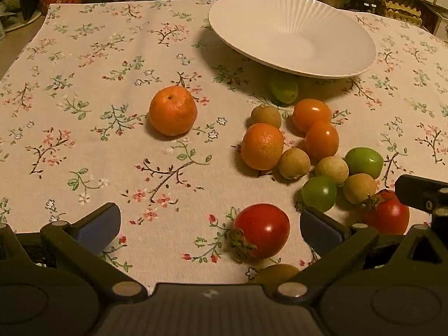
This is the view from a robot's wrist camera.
Tell me the distance between the camera and the red tomato near (262, 230). Use a full sentence.
The image puts the red tomato near (262, 230) at a depth of 165 millimeters.

How wide do my fingers need to spread to hold the lone orange near (173, 111)? Use a full sentence.
The physical width of the lone orange near (173, 111) comes out to 42 millimeters.

Let me know the depth of the lone orange near (173, 111). Use a full sentence.
The depth of the lone orange near (173, 111) is 227 millimeters.

